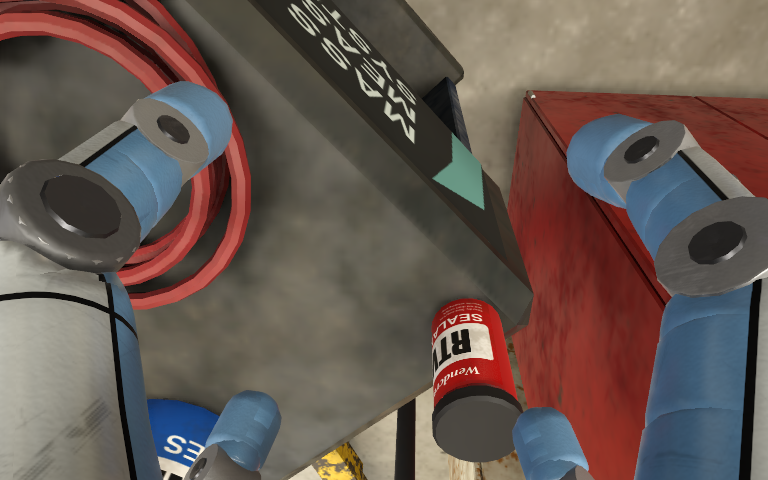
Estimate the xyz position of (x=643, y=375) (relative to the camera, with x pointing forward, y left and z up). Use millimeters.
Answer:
(583, -277, -145)

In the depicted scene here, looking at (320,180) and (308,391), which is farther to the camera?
(308,391)

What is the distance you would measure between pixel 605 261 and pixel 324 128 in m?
0.502

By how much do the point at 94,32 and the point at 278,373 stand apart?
27.0 cm

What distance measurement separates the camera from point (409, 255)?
0.374 metres

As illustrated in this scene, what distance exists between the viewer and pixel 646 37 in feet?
4.015

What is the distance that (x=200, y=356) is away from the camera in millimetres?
429

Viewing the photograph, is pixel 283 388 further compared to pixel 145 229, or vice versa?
pixel 283 388

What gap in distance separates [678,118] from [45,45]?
1.100m

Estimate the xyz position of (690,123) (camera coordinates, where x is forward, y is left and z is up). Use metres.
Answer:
(1.055, -0.591, 0.225)

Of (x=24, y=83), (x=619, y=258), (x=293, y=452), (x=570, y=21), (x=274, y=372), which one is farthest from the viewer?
(x=570, y=21)

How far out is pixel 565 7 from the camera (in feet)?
3.950

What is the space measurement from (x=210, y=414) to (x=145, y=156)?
1.381 ft

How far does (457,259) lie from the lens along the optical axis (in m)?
0.377

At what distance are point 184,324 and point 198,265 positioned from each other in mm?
57

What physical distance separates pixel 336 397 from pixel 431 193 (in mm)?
188

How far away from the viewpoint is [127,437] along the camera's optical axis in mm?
49

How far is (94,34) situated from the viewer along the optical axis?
27.8 centimetres

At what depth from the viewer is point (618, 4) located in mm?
1195

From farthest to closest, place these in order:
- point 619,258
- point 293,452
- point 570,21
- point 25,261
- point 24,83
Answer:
point 570,21 > point 619,258 > point 293,452 > point 24,83 > point 25,261

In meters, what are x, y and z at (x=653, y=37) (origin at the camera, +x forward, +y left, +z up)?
(1.223, -0.603, 0.453)

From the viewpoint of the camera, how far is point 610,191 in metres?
0.093

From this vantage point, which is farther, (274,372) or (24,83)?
(274,372)
